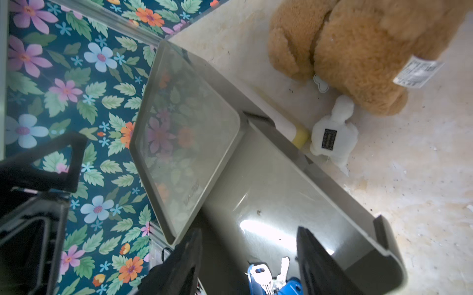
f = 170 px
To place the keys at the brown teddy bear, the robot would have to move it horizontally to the right in the image.
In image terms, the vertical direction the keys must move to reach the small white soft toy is up.
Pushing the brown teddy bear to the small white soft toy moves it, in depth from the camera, farther
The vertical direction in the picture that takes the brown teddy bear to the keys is down.
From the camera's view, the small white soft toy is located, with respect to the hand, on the right.
